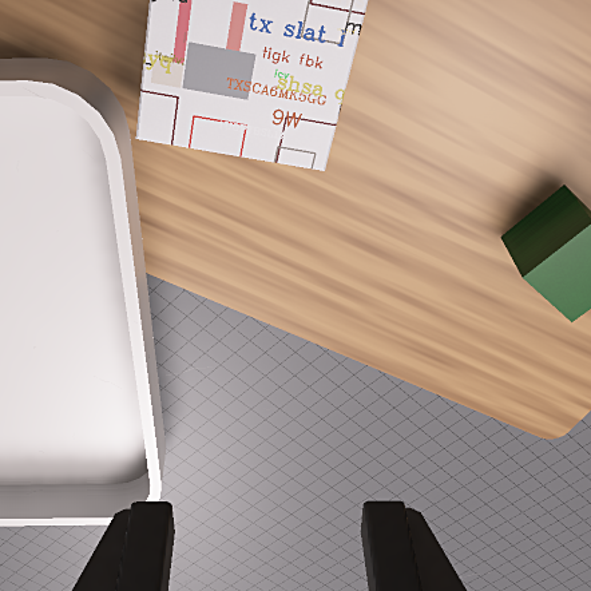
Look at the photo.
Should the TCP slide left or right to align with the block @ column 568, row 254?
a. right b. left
a
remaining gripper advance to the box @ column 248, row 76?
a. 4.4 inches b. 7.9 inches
b
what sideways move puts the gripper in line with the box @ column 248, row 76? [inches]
Left 0.2 inches.
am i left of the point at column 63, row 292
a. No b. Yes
a
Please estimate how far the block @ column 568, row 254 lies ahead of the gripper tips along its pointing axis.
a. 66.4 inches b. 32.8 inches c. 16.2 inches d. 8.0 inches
d
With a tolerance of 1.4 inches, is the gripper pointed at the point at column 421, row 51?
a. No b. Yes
a
